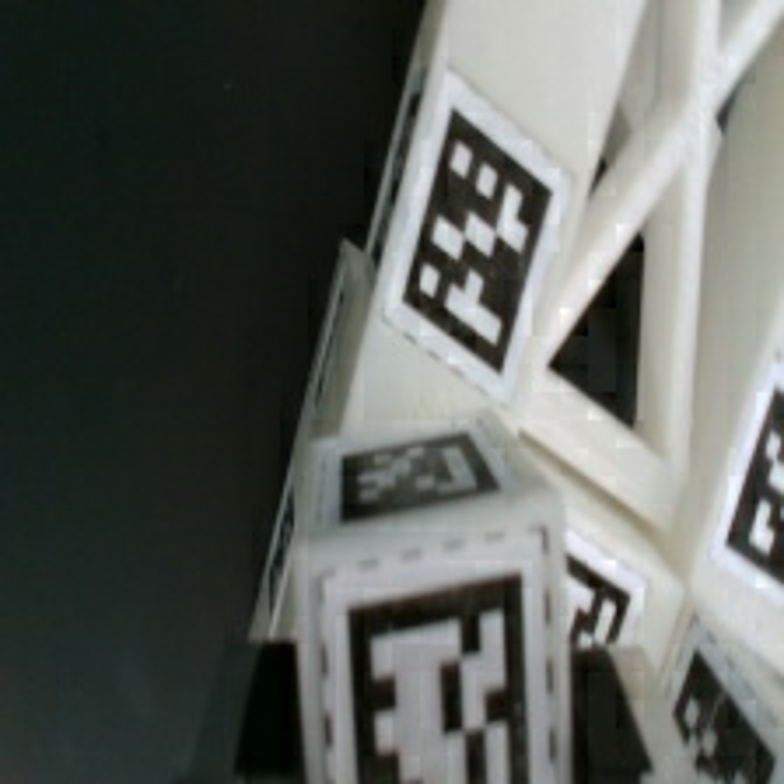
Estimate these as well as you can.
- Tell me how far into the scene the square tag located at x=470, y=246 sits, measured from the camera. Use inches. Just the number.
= 3.8
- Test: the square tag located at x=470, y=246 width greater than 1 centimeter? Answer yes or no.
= yes
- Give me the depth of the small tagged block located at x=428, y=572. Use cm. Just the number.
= 6.2
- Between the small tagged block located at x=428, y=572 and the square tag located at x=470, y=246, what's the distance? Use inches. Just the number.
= 1.7
